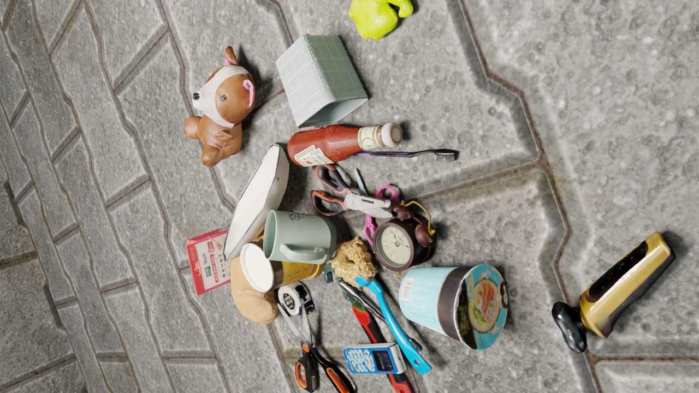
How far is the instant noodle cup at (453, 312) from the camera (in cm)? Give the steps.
Edge pixels: (398, 301), (509, 302)
Physical size ≈ 15.2 cm
Size in pixels = √((509 − 398)² + (302 − 301)²) = 111 px
Focal length ≈ 500 px
Depth = focal length × physical size ÷ size in pixels = 500 × 15.2 ÷ 111 = 68.5 cm
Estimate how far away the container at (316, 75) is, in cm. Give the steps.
Edge pixels: (307, 34), (336, 122)
Physical size ≈ 14.0 cm
Size in pixels = √((336 − 307)² + (122 − 34)²) = 93 px
Depth = focal length × physical size ÷ size in pixels = 500 × 14.0 ÷ 93 = 75.3 cm
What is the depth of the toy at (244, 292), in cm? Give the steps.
Edge pixels: (230, 266), (278, 314)
Physical size ≈ 13.8 cm
Size in pixels = √((278 − 230)² + (314 − 266)²) = 68 px
Depth = focal length × physical size ÷ size in pixels = 500 × 13.8 ÷ 68 = 101.5 cm
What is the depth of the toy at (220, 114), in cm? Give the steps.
Edge pixels: (236, 57), (202, 164)
Physical size ≈ 20.7 cm
Size in pixels = √((236 − 202)² + (164 − 57)²) = 112 px
Depth = focal length × physical size ÷ size in pixels = 500 × 20.7 ÷ 112 = 92.4 cm
